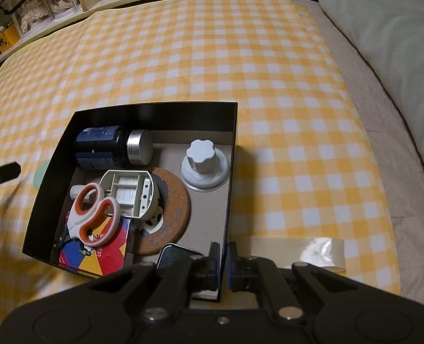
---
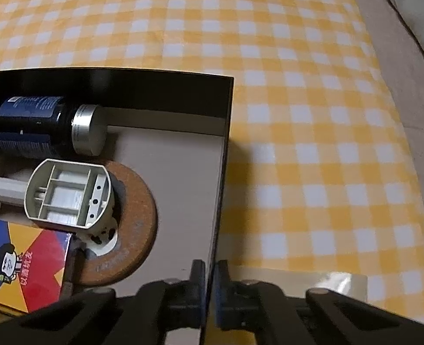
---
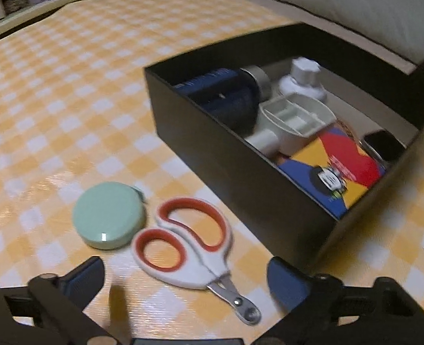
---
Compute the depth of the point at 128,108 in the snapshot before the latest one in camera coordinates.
9.6 inches
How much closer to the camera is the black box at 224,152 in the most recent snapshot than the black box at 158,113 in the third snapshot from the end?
2.7 inches
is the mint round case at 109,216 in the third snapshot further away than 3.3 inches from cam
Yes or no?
Yes
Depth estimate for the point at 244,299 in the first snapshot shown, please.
6.8 inches
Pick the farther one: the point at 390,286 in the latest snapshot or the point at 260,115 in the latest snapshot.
The point at 260,115 in the latest snapshot
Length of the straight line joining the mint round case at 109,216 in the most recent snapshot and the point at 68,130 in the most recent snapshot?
4.8 inches
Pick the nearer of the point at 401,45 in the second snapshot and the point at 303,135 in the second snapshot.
The point at 303,135 in the second snapshot
